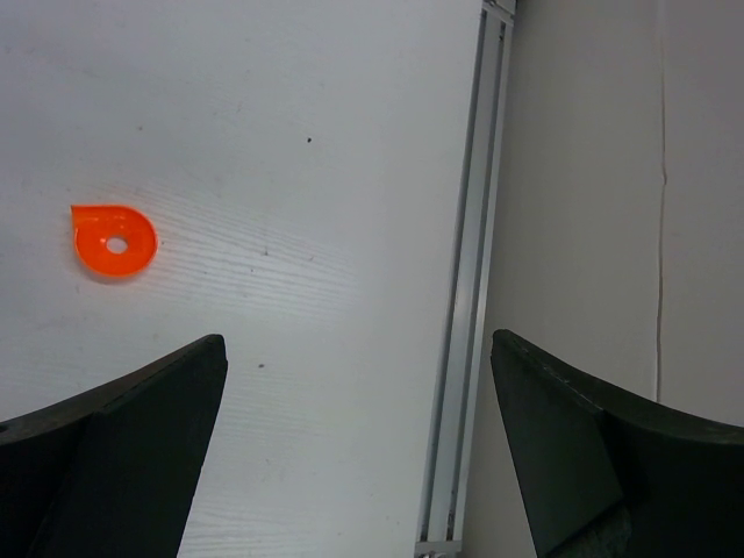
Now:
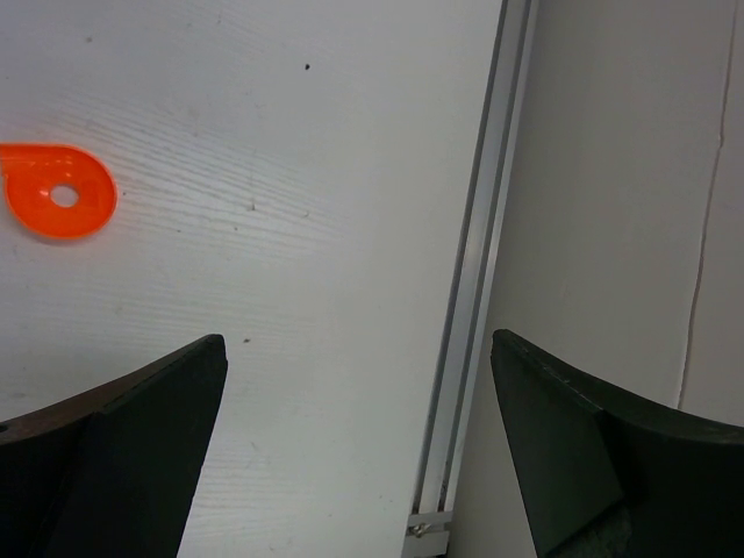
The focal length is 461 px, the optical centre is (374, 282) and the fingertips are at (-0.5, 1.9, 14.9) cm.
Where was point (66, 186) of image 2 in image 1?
[119, 237]
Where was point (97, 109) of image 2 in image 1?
[144, 179]
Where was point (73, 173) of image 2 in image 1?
[125, 227]
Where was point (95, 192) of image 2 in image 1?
[141, 241]
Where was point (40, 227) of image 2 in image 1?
[98, 268]
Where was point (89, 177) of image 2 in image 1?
[137, 230]
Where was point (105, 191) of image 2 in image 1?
[148, 240]
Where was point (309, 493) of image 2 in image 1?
[320, 510]
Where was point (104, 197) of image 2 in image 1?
[147, 245]
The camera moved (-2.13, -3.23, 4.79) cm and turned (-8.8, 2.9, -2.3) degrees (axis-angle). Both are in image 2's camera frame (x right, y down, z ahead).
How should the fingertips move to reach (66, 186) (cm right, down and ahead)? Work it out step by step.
In image 1: (119, 237)
Lens distortion: small
Corrected for the turn = (119, 237) rotated by (8.8, -2.9, 2.3) degrees = (83, 150)
Disparity in y = 150 - 186 = -36 px
Pixels from centre = 150 - 282 = -132 px
Depth = (focal length × move down - pixels from centre × move ahead) / disparity = (461 × (-3.23) - (-132) × 4.79) / (-36) = (-1489.03 - (-632.28)) / (-36) = -856.75 / (-36) = 23.8 cm
Right of the camera ≈ -16.1 cm
Down from the camera ≈ -5.0 cm
Offset = (right, down, depth) - fingertips = (-16.1, -5.0, 23.8) - (-0.5, 1.9, 14.9) = (-15.6, -6.9, 8.9) cm
Is that point where the fingertips would close? no
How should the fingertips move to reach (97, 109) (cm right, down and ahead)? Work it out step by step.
In image 1: (144, 179)
Lens distortion: small
Corrected for the turn = (144, 179) rotated by (8.8, -2.9, 2.3) degrees = (108, 87)
Disparity in y = 87 - 109 = -22 px
Pixels from centre = 87 - 282 = -195 px
Depth = (focal length × move down - pixels from centre × move ahead) / disparity = (461 × (-3.23) - (-195) × 4.79) / (-22) = (-1489.03 - (-934.05)) / (-22) = -554.98 / (-22) = 25.2 cm
Right of the camera ≈ -15.3 cm
Down from the camera ≈ -9.6 cm
Offset = (right, down, depth) - fingertips = (-15.3, -9.6, 25.2) - (-0.5, 1.9, 14.9) = (-14.8, -11.5, 10.3) cm
Is that point where the fingertips would close? no
